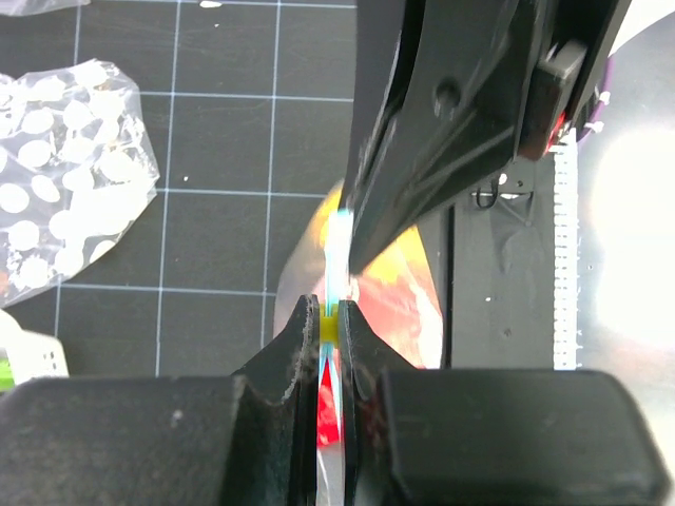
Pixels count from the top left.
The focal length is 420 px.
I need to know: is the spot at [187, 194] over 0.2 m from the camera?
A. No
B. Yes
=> B
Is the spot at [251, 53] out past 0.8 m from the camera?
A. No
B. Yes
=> A
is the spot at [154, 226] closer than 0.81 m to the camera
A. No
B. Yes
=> B
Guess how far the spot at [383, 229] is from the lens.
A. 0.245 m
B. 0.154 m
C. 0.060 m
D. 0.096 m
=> B
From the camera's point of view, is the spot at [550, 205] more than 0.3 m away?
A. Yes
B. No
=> A
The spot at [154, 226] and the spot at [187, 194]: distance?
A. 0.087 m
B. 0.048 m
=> B
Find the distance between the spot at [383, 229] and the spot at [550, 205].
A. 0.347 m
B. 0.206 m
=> A
